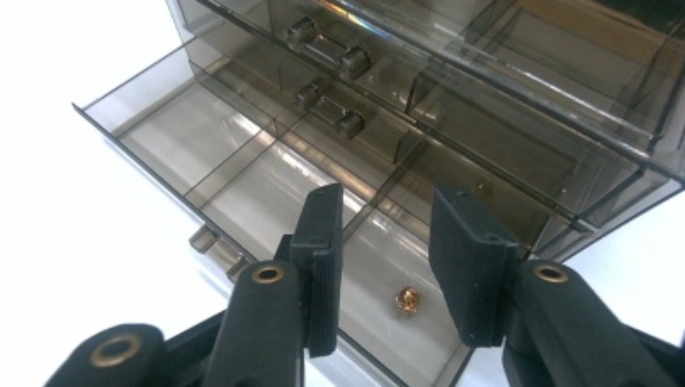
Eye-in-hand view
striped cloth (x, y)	striped cloth not found
estimated 3D distance, the spot at (x=249, y=70) to the spot at (x=169, y=82)	62 mm
pixel of the bottom drawer	(x=243, y=168)
small copper bead (x, y)	(x=405, y=301)
